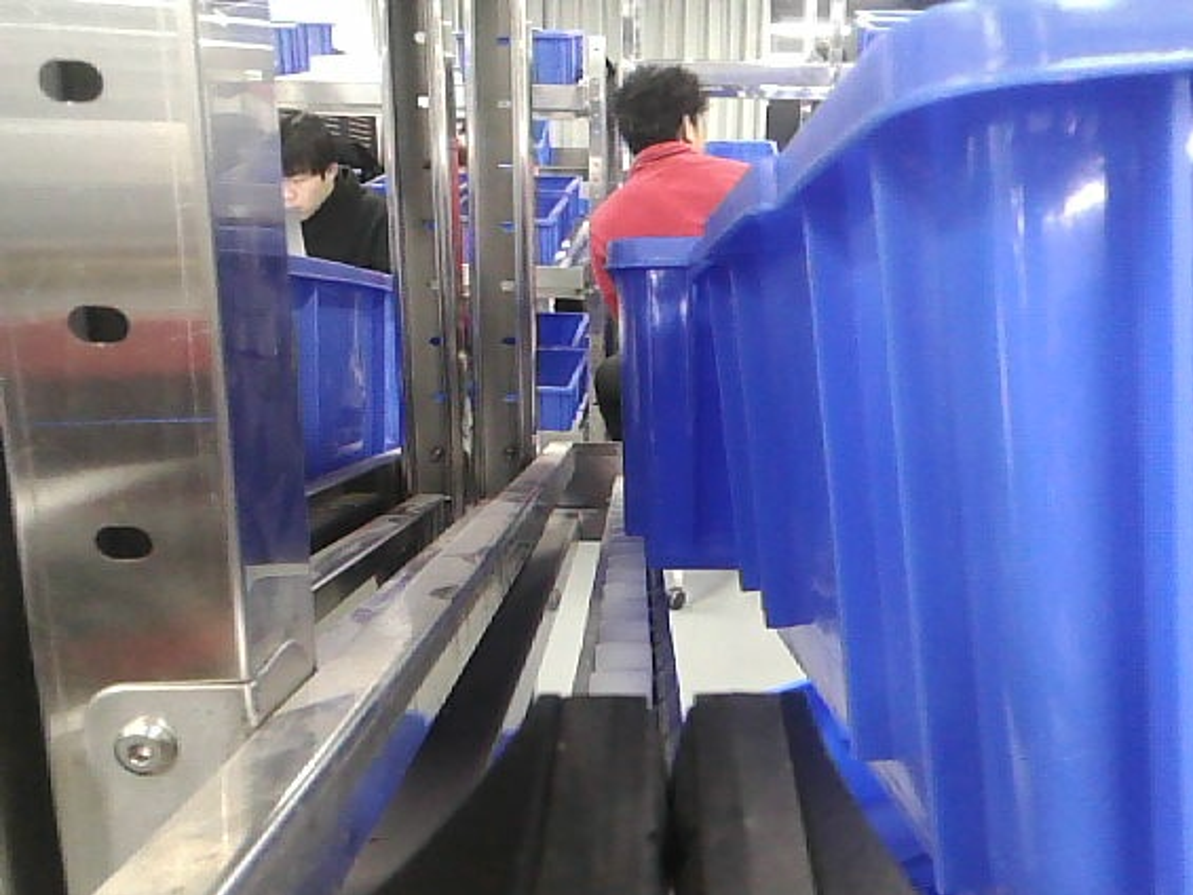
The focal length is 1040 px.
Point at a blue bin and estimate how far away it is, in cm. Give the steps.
Pixel: (345, 315)
Edge pixels: (341, 265), (356, 460)
Apparent size = √((356 - 341)² + (460 - 265)²) = 196 px
Physical size ≈ 16.2 cm
Distance = focal length · physical size / apparent size = 1040 · 16.2 / 196 = 86.0 cm
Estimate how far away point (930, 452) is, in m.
0.20
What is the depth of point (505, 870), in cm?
8.0
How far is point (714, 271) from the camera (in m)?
0.42
